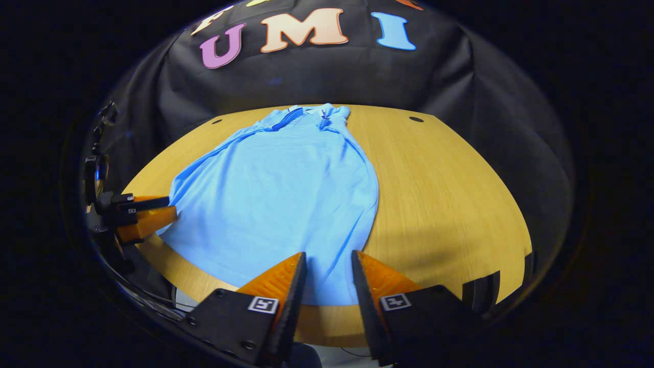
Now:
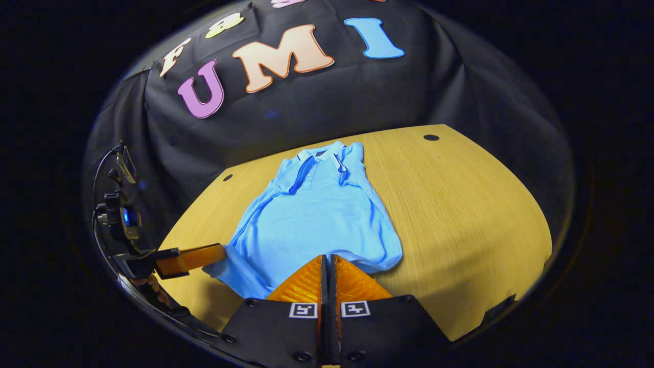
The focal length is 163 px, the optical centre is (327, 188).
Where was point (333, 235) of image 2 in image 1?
[304, 160]
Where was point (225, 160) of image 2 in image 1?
[218, 108]
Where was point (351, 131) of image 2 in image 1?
[343, 100]
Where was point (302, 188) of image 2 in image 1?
[285, 128]
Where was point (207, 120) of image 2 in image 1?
[215, 71]
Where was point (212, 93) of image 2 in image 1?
[230, 49]
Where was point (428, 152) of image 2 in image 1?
[411, 129]
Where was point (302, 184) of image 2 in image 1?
[285, 125]
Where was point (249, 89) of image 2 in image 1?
[264, 49]
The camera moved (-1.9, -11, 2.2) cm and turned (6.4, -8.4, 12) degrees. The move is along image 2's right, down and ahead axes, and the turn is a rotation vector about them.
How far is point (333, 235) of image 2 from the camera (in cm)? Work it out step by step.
Match in image 1: (304, 160)
Lens distortion: too large to triangulate
Depth ≈ 26.5 cm
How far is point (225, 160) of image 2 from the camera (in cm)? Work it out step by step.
Match in image 1: (218, 108)
Lens distortion: too large to triangulate
Depth ≈ 67.7 cm
